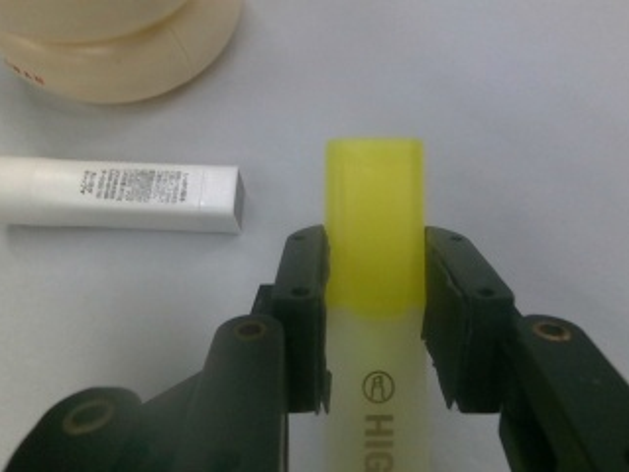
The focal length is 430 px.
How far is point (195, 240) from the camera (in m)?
0.158
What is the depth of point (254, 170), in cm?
16.9
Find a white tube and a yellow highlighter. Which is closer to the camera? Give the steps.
White tube: pixel (22, 191), depth ≈ 13.9 cm
Yellow highlighter: pixel (374, 297), depth ≈ 8.8 cm
Depths: 8.8 < 13.9
Answer: yellow highlighter
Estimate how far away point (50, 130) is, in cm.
17.1
